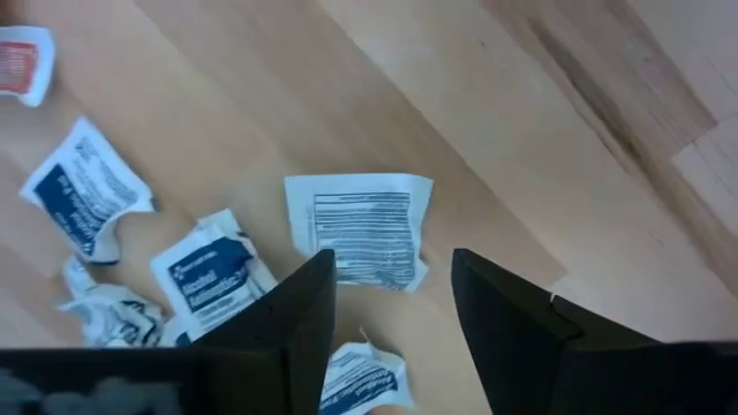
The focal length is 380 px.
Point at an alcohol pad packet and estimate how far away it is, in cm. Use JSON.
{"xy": [358, 212], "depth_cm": 13.2}
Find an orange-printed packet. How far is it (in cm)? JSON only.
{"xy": [27, 40], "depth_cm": 13.1}
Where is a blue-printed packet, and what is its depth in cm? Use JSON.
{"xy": [85, 188], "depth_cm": 14.8}
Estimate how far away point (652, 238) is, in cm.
11.7
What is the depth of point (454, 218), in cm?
12.8
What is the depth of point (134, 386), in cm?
3.5
